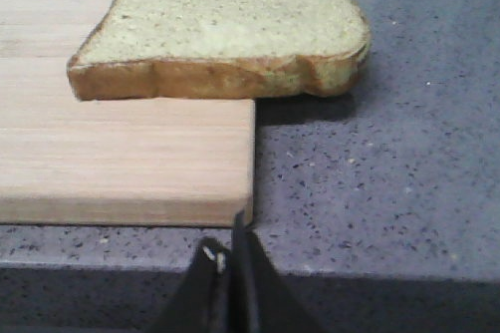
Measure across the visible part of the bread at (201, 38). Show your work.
Actual size ~ 14.1 cm
Edge pixels: (85, 39), (369, 37)
Size in pixels = sqrt((369 - 85)**2 + (39 - 37)**2) = 284 px
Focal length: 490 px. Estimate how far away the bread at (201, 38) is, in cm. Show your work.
Depth = focal length * actual size / size in pixels = 490 * 14.1 / 284 = 24.3 cm
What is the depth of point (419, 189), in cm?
19.9
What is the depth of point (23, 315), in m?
0.19
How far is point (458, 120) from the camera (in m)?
0.24
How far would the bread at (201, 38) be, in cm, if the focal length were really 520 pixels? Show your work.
Depth = focal length * actual size / size in pixels = 520 * 14.1 / 284 = 25.8 cm
